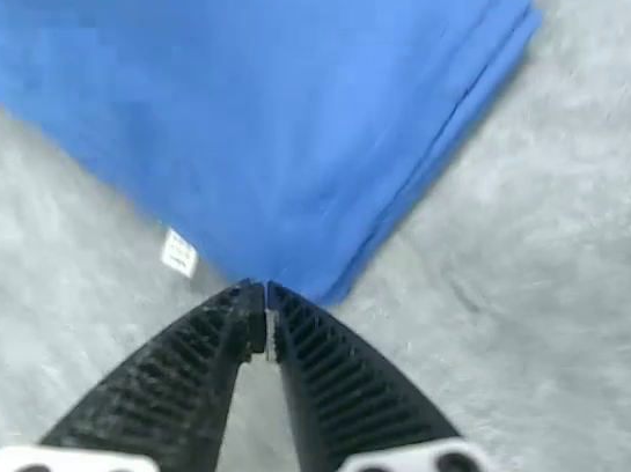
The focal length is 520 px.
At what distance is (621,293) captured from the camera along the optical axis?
8.53 inches

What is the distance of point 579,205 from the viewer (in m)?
0.21

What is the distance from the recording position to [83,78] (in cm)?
20.3

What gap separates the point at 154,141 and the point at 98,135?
0.02 metres

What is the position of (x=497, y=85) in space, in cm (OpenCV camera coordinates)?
(7.0, -5.8, 20.5)

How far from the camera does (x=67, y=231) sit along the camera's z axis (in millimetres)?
224

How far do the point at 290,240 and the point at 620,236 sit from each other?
0.13m

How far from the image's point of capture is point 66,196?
8.76 inches

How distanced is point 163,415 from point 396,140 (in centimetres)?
14.7

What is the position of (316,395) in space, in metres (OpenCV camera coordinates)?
(0.000, 0.029, 0.098)

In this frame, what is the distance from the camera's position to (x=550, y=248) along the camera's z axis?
0.708 ft

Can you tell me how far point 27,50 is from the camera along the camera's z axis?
199mm

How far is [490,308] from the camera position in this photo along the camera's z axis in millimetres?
220

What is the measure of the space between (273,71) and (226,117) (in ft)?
0.09

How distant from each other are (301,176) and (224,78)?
0.05 metres

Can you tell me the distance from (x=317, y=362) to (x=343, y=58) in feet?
0.45

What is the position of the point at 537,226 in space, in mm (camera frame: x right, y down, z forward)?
(89, -4, 215)

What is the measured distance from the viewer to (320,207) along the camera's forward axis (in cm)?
20.9
